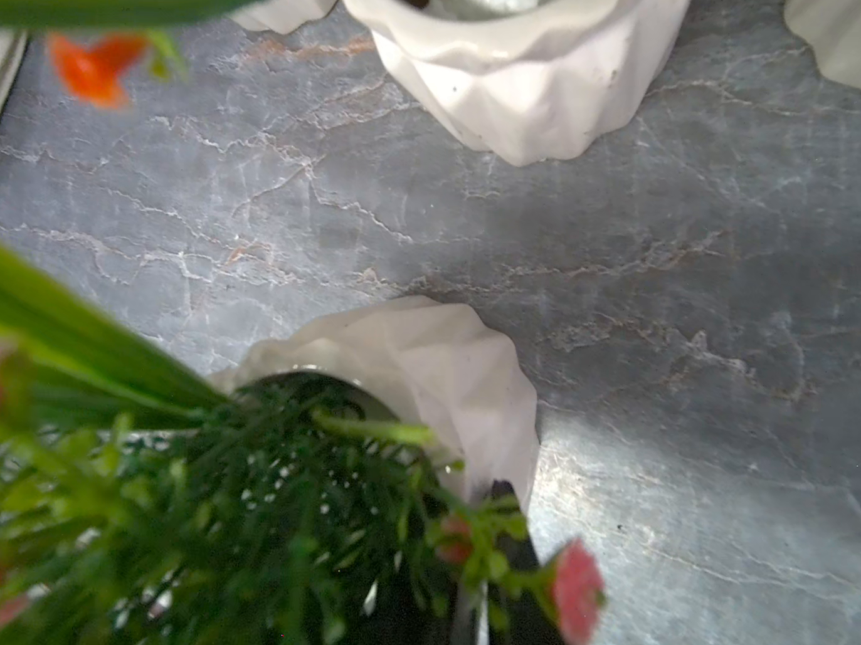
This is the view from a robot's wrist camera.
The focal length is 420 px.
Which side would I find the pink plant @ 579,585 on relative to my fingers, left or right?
right
